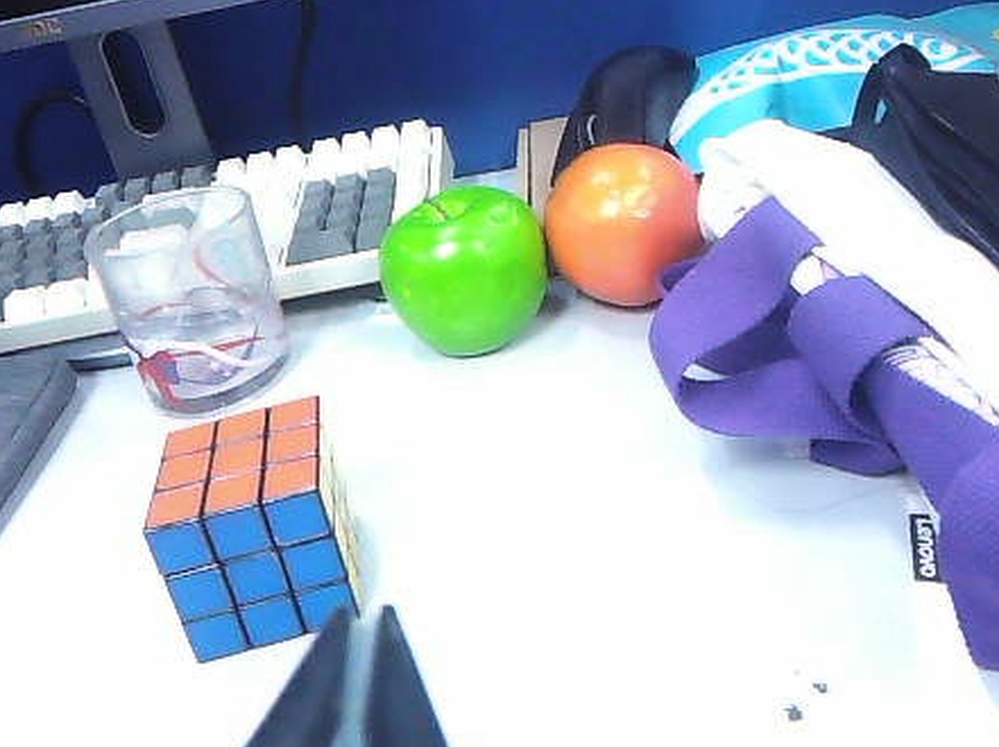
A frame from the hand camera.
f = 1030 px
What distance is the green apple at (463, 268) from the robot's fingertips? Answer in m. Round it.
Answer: Approx. 0.37 m
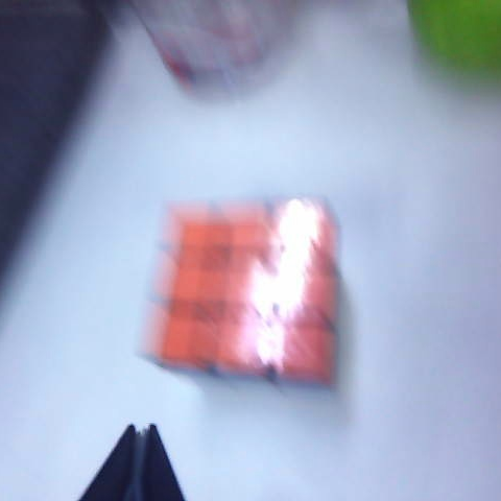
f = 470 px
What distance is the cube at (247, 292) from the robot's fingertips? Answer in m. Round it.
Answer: Approx. 0.07 m
